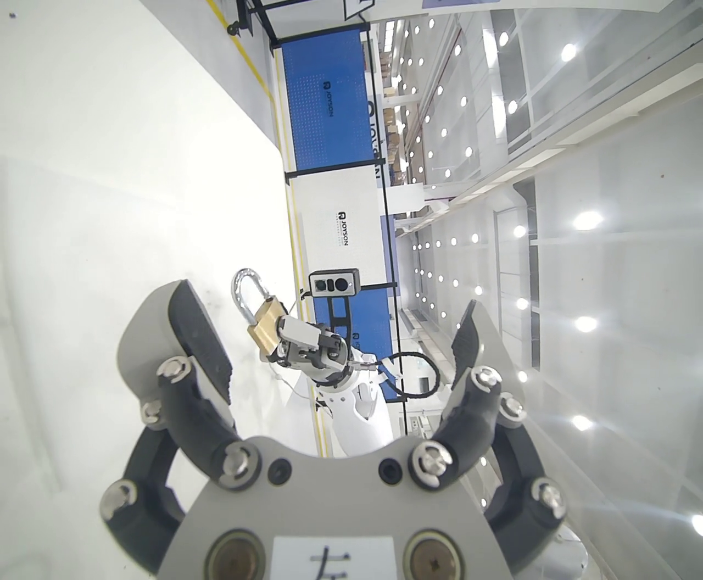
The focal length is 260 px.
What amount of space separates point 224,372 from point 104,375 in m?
0.15

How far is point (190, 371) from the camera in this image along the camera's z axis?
0.08 metres

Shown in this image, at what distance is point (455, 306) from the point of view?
6546 millimetres

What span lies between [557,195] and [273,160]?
4591 mm

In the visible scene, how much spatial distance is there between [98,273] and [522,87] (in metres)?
5.34

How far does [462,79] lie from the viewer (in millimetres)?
4553

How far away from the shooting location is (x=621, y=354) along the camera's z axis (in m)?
3.02

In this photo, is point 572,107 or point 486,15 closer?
point 572,107

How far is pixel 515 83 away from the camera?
369.7cm

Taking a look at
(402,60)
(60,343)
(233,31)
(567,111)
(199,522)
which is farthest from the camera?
(402,60)

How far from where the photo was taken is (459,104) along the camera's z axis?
4792 millimetres

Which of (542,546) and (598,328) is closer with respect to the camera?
(542,546)

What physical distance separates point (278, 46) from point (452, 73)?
3748mm

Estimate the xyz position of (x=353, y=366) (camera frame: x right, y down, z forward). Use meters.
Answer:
(0.017, 0.107, 0.369)

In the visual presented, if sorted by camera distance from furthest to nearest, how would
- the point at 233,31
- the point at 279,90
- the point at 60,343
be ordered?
the point at 279,90 > the point at 233,31 > the point at 60,343

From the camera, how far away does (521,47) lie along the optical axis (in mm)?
3439

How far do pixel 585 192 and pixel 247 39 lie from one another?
4229 millimetres

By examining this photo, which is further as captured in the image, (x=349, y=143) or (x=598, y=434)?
(x=598, y=434)

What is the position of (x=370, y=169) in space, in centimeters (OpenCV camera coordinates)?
(33.0, -134.5, 289.9)

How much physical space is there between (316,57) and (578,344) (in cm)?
499.8

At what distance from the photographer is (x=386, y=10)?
2.44 metres

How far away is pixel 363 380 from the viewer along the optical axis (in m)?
0.40

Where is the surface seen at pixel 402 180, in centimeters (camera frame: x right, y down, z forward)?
(143.6, -257.8, 614.0)
